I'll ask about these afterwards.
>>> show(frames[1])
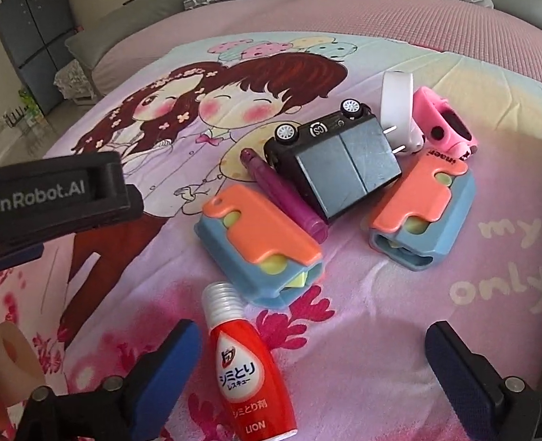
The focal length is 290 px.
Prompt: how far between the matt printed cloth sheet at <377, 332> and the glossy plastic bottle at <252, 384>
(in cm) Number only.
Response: 5.7

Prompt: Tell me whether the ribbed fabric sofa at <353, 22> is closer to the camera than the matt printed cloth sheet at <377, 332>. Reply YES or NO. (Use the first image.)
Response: NO

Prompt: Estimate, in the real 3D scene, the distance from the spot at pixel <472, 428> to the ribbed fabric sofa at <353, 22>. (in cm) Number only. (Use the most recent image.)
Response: 51.6

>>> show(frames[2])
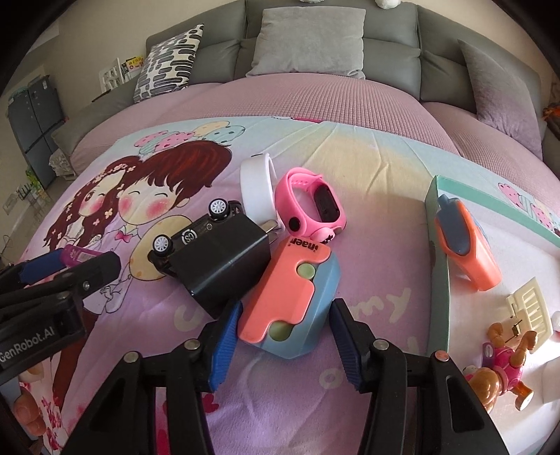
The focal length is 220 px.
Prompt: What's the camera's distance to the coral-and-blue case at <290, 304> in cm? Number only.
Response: 10.6

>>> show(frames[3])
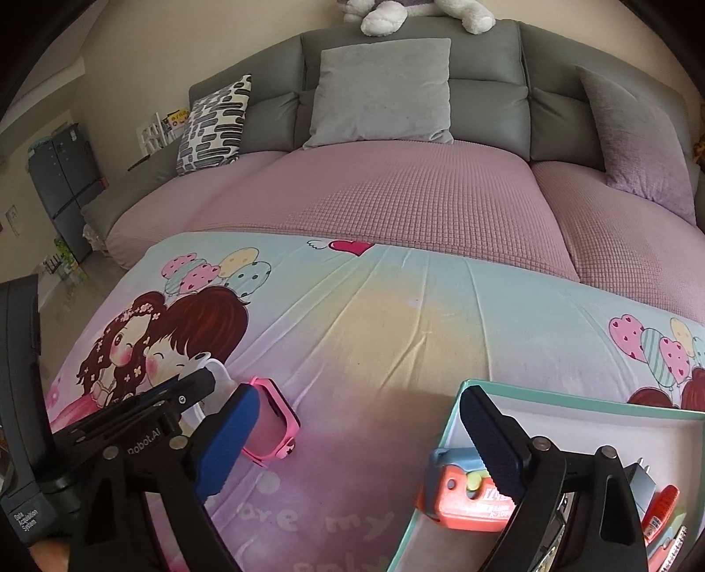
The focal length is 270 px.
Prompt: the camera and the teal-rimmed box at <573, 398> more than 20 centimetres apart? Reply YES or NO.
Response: NO

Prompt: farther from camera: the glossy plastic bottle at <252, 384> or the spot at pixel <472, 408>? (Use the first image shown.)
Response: glossy plastic bottle at <252, 384>

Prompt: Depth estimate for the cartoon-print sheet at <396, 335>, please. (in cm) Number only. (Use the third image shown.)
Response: 21.7

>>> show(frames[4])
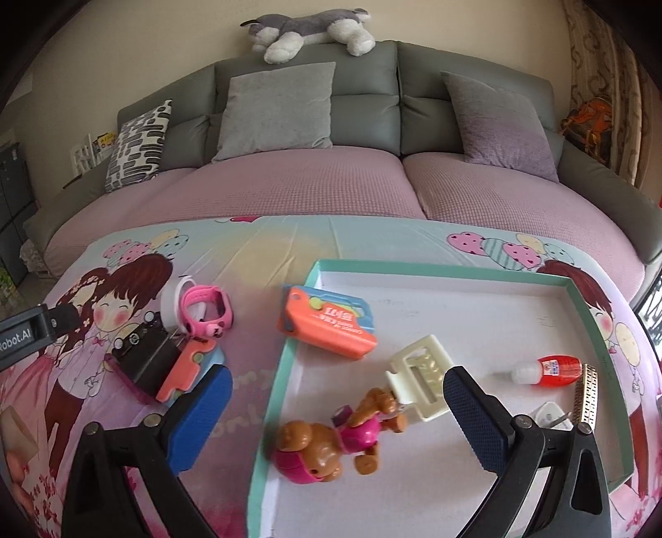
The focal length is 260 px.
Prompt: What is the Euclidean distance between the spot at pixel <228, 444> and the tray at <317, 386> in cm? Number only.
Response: 8.0

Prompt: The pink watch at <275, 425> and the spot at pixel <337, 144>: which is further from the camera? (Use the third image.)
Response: spot at pixel <337, 144>

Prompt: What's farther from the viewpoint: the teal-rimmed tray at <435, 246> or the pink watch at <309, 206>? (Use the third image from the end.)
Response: pink watch

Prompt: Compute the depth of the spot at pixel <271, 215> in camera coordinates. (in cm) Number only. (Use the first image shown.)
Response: 14.2

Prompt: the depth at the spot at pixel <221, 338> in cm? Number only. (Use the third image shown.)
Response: 24.3

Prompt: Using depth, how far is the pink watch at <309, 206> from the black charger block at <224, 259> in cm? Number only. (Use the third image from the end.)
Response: 8.6

